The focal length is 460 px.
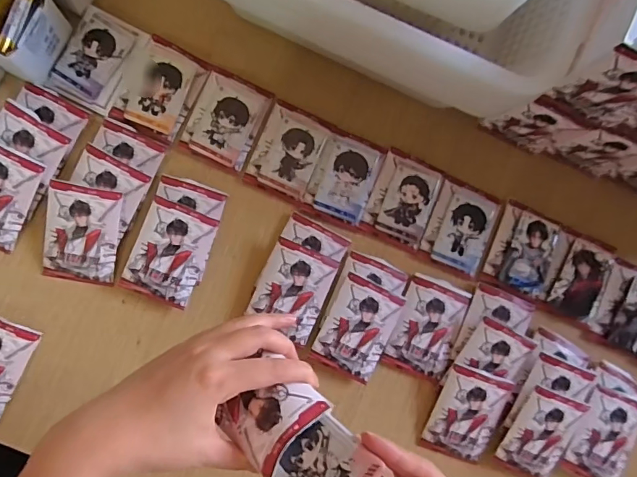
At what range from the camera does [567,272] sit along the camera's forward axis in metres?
0.552

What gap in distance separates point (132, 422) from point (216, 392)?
0.169 feet

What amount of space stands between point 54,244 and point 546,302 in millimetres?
552

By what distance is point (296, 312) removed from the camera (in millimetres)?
496

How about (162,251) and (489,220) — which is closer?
(162,251)

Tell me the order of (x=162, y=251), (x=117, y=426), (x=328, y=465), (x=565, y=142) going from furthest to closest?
(x=565, y=142), (x=162, y=251), (x=328, y=465), (x=117, y=426)

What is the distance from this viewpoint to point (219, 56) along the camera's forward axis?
1.659 feet

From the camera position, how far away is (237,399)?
1.063 ft

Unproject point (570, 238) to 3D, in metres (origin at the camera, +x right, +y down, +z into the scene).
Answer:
(0.296, 0.000, 0.562)

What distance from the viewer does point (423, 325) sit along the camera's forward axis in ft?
1.727

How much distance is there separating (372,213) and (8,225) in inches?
15.22

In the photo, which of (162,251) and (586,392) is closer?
(162,251)

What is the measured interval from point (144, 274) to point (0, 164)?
180mm

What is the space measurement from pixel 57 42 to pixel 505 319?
0.573m

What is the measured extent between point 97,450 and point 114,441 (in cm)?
1.0

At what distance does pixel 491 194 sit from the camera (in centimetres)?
57.7

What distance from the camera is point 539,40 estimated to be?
43.0cm

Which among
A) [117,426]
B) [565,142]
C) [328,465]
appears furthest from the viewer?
[565,142]

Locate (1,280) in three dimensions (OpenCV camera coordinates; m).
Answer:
(-0.337, 0.044, 0.472)

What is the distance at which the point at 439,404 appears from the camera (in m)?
0.522

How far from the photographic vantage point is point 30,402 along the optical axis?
18.56 inches

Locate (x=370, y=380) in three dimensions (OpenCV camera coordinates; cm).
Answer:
(5.8, 16.2, 53.0)
